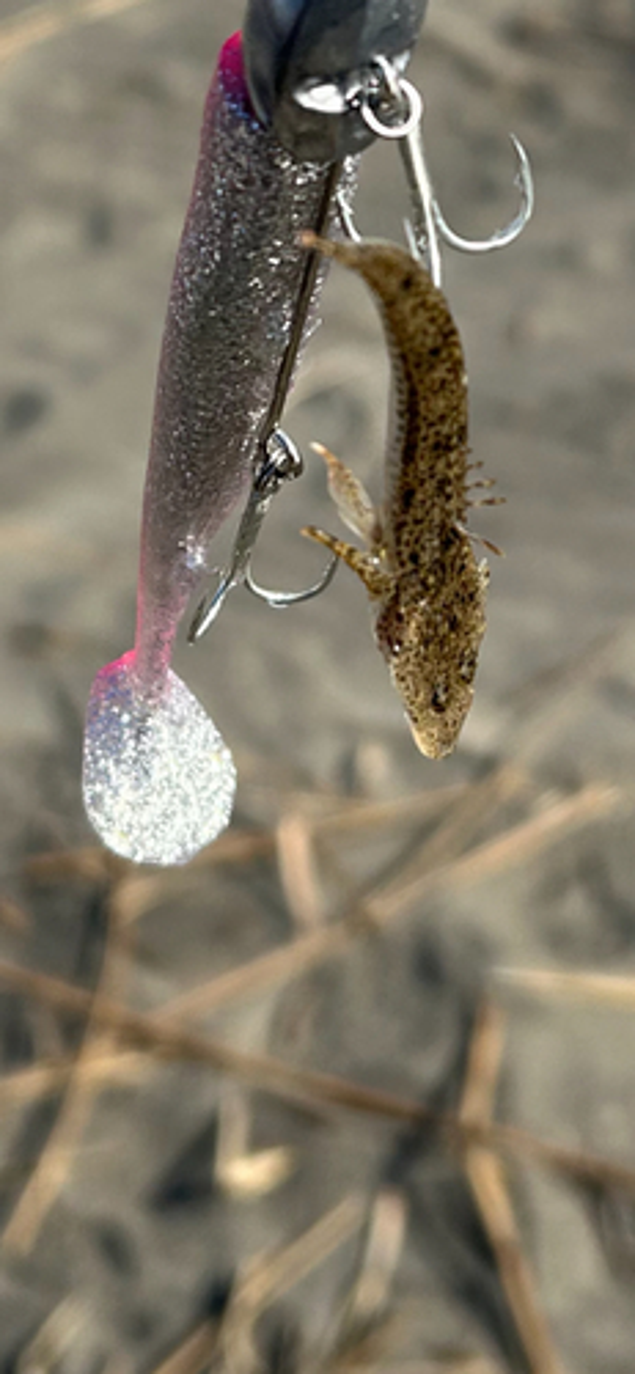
* **dist the treble hook at (421, 179) to the fish speckled pattern at (416, 504):** 4.4 centimeters.
* **camera range to the treble hook at (421, 179):** 22.8 centimeters.
* **the spot at pixel (427, 550)–the soft plastic lure at (199, 471) distance:** 3.0 centimeters.
* **the soft plastic lure at (199, 471) depth from viewpoint:** 26.1 centimeters.
